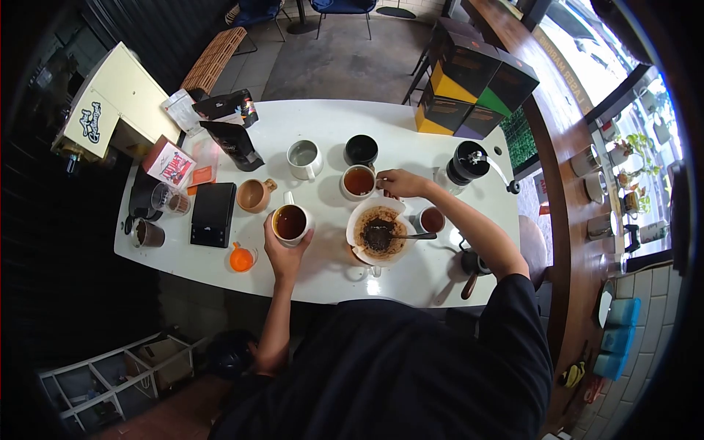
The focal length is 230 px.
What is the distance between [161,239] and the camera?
54.4cm

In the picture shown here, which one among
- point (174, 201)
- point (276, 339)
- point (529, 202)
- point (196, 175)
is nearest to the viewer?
point (276, 339)

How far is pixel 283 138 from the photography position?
2.048 feet

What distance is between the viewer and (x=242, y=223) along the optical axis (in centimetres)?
57.1

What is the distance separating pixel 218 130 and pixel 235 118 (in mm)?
166

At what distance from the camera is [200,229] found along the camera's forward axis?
0.545m

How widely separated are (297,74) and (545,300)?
8.800 feet

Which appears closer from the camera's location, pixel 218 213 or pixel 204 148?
pixel 218 213

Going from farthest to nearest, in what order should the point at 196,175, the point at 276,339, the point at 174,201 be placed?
the point at 196,175 → the point at 174,201 → the point at 276,339

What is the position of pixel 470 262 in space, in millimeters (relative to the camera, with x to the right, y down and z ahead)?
(321, 110, 502)

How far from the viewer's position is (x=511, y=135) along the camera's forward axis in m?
1.113

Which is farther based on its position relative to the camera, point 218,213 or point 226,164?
point 226,164

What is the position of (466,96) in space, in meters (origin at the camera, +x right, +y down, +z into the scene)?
(0.301, -0.302, 0.435)

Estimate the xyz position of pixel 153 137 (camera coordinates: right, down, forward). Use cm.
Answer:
(-59.4, -25.5, 48.0)

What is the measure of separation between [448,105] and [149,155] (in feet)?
2.842

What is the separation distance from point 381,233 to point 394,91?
6.108 ft

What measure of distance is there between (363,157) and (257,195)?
0.293 metres

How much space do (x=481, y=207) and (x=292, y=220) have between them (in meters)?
0.523

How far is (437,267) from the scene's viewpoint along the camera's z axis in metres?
0.533

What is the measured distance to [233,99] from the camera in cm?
52.7

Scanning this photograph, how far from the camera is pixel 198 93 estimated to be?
5.823ft

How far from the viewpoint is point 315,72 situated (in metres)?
1.862

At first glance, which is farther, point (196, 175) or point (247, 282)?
point (196, 175)
